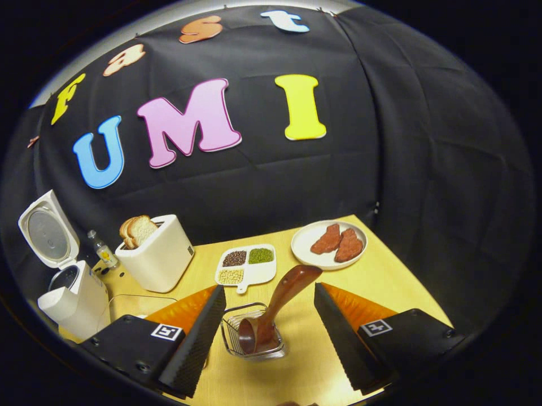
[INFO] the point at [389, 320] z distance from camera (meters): 0.060
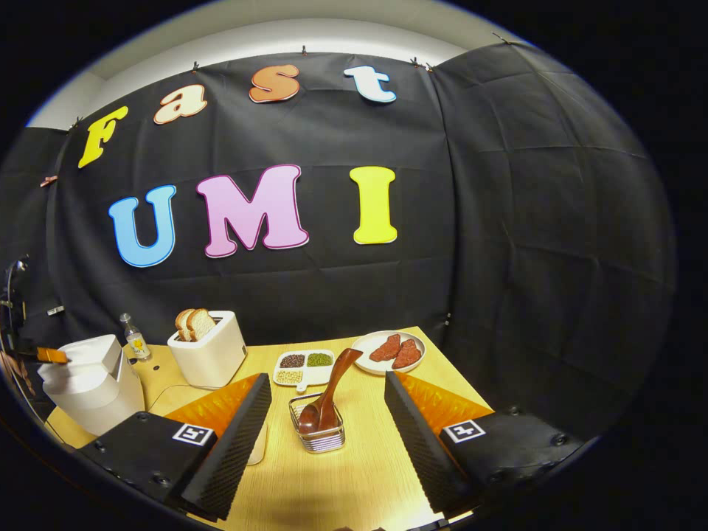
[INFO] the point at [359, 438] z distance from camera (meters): 0.308
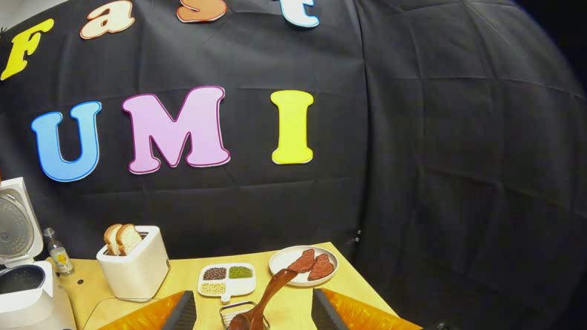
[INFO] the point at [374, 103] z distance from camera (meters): 0.947
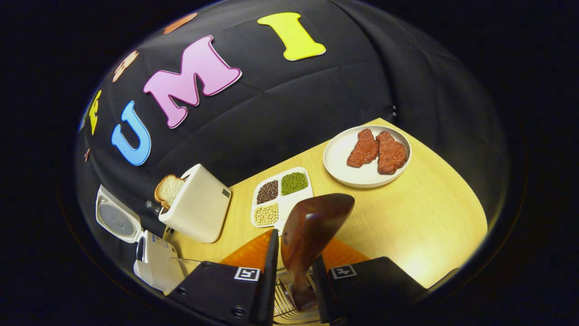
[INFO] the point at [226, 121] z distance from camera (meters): 0.441
